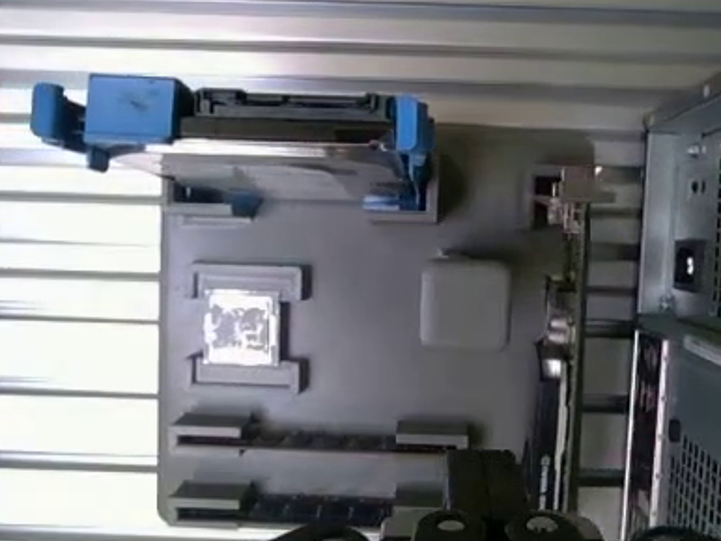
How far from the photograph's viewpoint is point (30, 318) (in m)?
0.396

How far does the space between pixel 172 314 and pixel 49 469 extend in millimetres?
109

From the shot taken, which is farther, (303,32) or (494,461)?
(303,32)

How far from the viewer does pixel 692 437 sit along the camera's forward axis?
27.9 centimetres

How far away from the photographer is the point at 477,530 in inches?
4.39

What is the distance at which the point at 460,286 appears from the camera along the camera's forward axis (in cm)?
23.2

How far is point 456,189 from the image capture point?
1.201 ft

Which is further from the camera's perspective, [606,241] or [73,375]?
[73,375]

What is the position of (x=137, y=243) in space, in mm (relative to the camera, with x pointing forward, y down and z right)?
(389, -14, -113)

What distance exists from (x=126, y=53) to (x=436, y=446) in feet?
0.829

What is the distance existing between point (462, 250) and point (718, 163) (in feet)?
0.411

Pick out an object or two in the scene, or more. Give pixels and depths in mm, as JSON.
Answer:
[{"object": "grey tray", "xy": [352, 355], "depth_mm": 372}]

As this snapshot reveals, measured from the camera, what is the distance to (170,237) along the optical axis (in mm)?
378

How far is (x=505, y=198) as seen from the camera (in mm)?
364

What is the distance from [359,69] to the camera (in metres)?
0.375

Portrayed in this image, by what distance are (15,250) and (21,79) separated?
0.088 meters

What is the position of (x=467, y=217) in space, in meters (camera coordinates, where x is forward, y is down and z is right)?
(0.365, -0.026, 0.054)
